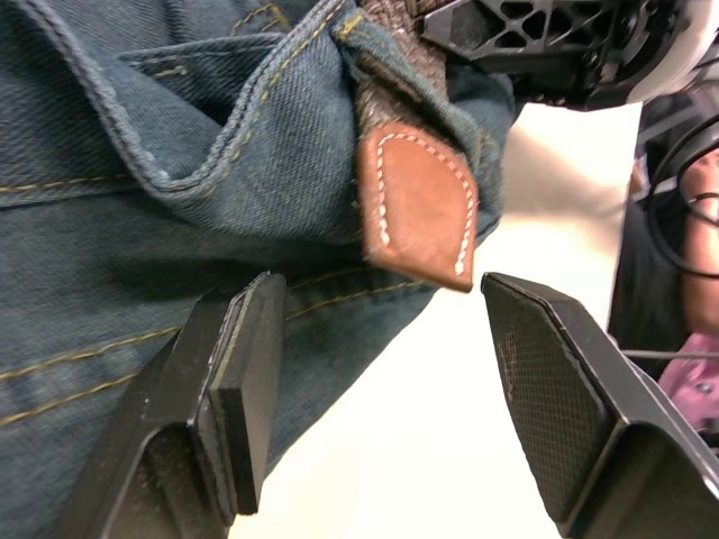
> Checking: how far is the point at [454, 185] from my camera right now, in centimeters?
Somewhere near 10.9cm.
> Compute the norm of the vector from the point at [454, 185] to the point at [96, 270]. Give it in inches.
My estimate is 3.2in.
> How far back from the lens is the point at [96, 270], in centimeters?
About 8.6cm from the camera.
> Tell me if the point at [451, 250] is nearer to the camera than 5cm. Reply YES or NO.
NO
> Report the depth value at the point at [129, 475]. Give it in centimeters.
5.1cm.
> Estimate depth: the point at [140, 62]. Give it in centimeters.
The camera is 8.9cm from the point at [140, 62].
